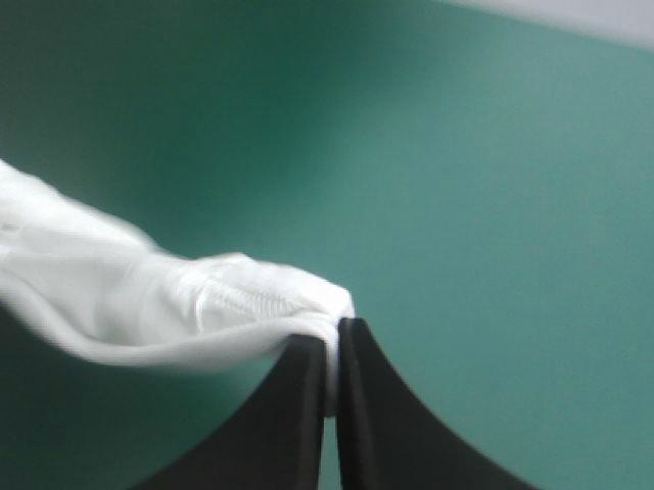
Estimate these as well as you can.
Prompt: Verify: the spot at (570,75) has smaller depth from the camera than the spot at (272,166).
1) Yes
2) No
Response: 2) No

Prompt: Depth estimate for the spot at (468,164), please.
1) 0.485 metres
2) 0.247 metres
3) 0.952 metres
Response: 1) 0.485 metres

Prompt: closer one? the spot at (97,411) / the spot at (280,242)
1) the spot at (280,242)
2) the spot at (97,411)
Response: 2) the spot at (97,411)

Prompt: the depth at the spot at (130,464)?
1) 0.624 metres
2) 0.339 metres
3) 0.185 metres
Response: 2) 0.339 metres

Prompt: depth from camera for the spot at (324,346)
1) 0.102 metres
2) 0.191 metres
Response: 1) 0.102 metres

